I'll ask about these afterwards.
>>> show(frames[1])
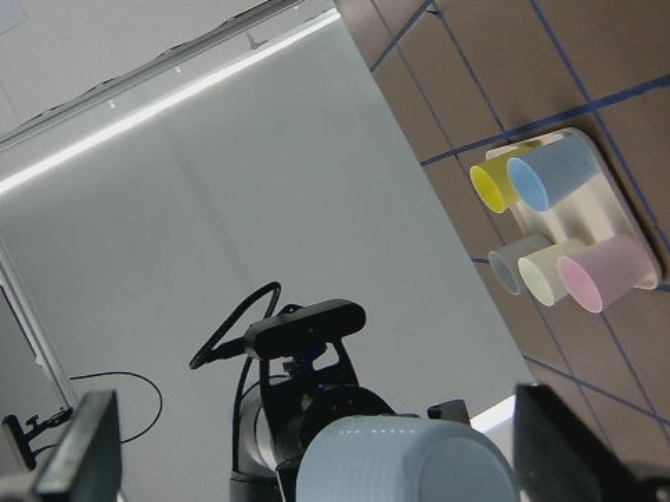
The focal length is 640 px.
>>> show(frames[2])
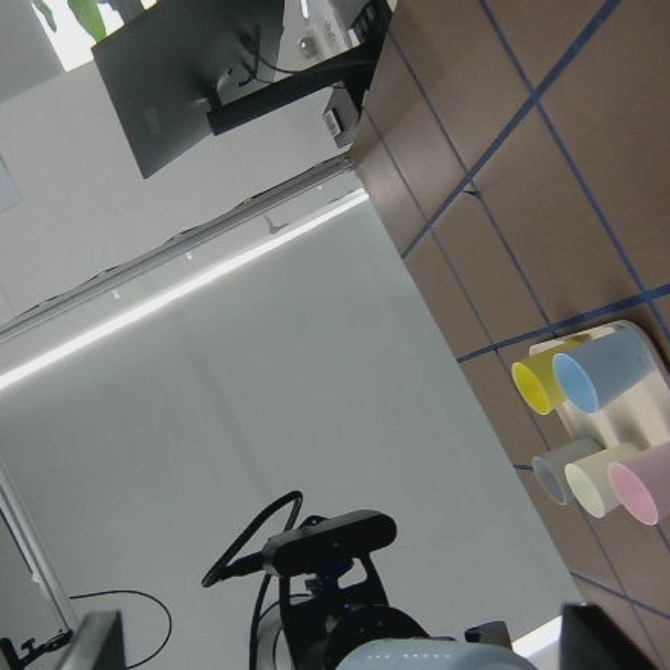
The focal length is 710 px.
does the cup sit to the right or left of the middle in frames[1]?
right
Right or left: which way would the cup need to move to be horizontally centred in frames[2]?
left
